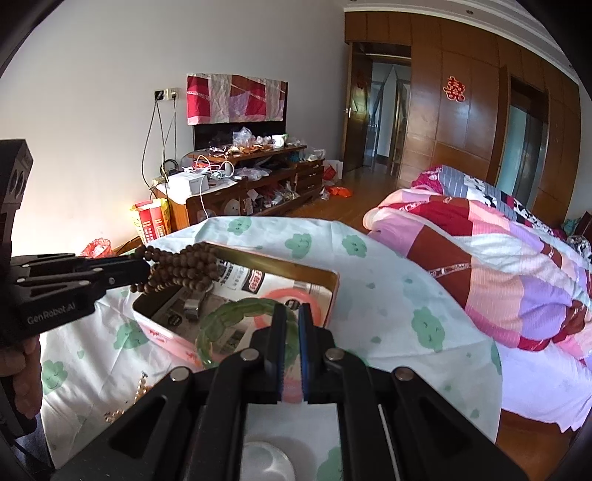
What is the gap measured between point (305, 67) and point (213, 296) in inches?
98.17

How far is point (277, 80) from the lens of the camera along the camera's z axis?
4.845ft

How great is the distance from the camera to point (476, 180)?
4.029 ft

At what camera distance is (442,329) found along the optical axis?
0.223m

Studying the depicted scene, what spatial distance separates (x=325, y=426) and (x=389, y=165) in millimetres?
4459

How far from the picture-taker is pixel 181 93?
1.101m

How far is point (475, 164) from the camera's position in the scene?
1.889 m

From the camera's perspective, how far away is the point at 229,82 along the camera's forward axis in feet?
3.869

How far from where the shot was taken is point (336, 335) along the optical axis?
0.237m

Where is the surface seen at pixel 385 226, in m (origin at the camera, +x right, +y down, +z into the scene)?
(0.263, -0.070, 0.577)

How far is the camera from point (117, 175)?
40.90 inches

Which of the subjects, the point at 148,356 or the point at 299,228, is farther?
the point at 299,228

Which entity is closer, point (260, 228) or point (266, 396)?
point (266, 396)

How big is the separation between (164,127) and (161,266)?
1457mm

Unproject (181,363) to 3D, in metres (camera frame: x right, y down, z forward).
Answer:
(-0.110, 0.114, 0.194)

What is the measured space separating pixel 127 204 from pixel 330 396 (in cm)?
157.5

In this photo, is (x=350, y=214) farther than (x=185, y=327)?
Yes
